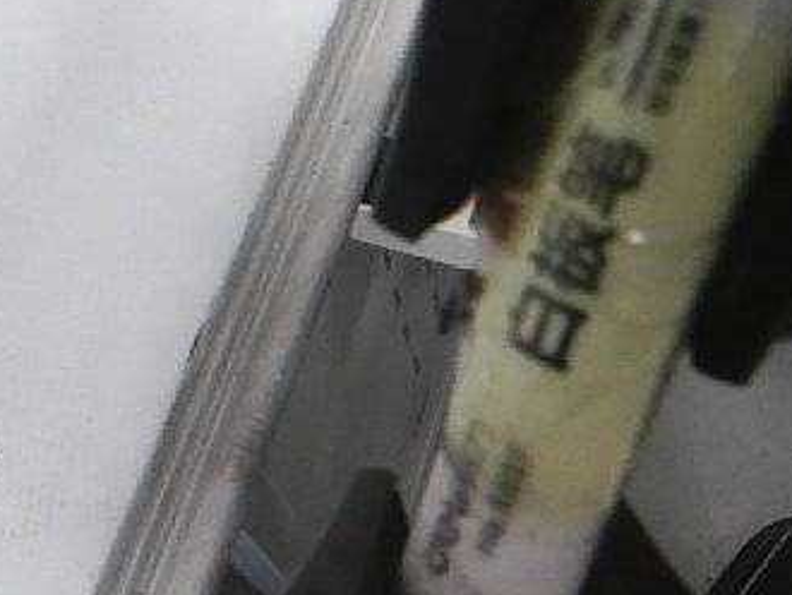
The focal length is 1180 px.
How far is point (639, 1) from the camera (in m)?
0.069
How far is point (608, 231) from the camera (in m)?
0.074
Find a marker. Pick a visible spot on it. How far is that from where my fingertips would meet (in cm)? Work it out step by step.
Where the fingertips would meet: pixel (479, 562), depth ≈ 11.6 cm
Marker: pixel (699, 20), depth ≈ 6.9 cm
Ahead = object depth − fingertip depth = 6.9 − 11.6 = -4.7 cm
Right of the fingertips ≈ 1.3 cm
Down from the fingertips ≈ -4.5 cm
Total distance = √(ahead² + right² + down²) = √((-4.7)² + 1.3² + (-4.5)²) = 6.6 cm
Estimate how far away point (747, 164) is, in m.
0.074
